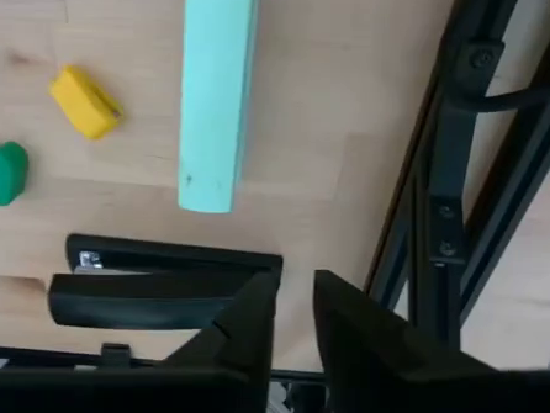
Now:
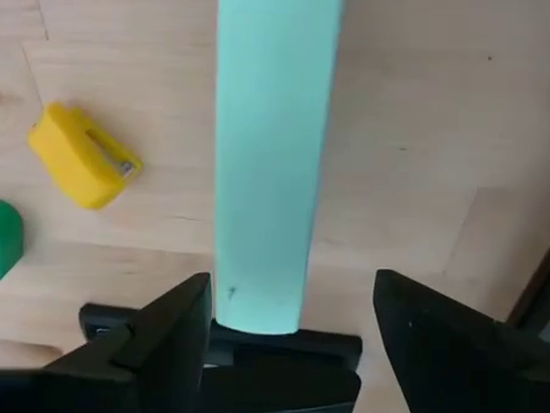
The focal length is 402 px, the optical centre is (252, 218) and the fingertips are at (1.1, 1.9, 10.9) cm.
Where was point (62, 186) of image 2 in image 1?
[72, 120]
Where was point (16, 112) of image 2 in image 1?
[37, 73]
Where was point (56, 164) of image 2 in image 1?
[69, 104]
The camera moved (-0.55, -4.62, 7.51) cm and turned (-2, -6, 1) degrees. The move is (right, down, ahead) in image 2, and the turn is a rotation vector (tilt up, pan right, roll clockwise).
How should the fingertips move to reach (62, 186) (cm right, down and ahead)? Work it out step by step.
In image 1: (72, 120)
Lens distortion: small
With the camera's turn undone = (72, 120) rotated by (2, 6, -1) degrees = (117, 112)
Shift in y = 112 - 186 = -74 px
Pixels from centre = 112 - 218 = -106 px
Depth = (focal length · move down - pixels from centre · move ahead) / shift = (402 · (-4.62) - (-106) · 7.51) / (-74) = (-1857.24 - (-796.06)) / (-74) = -1061.18 / (-74) = 14.3 cm
Right of the camera = (x - centre x) · depth / focal length = (62 - 252) · 14.3 / 402 = -6.8 cm
Down from the camera = (y - centre y) · depth / focal length = (186 - 218) · 14.3 / 402 = -1.1 cm
Offset = (right, down, depth) - fingertips = (-6.8, -1.1, 14.3) - (1.1, 1.9, 10.9) = (-7.9, -3.0, 3.4) cm
Would the fingertips close on that exact spot? no
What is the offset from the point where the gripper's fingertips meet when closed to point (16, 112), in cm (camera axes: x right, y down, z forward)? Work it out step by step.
In image 1: (37, 73)
Lens distortion: small
With the camera's turn undone = (37, 73) rotated by (2, 6, -1) degrees = (84, 68)
Shift in x = 84 - 16 = 68 px
Pixels from centre = 84 - 252 = -168 px
Depth = (focal length · move right - pixels from centre · move ahead) / shift = (402 · (-0.55) - (-168) · 7.51) / 68 = (-221.1 - (-1261.68)) / 68 = 1040.58 / 68 = 15.3 cm
Right of the camera = (x - centre x) · depth / focal length = (16 - 252) · 15.3 / 402 = -9.0 cm
Down from the camera = (y - centre y) · depth / focal length = (112 - 218) · 15.3 / 402 = -4.0 cm
Offset = (right, down, depth) - fingertips = (-9.0, -4.0, 15.3) - (1.1, 1.9, 10.9) = (-10.1, -5.9, 4.4) cm
Would the fingertips close on that exact spot? no
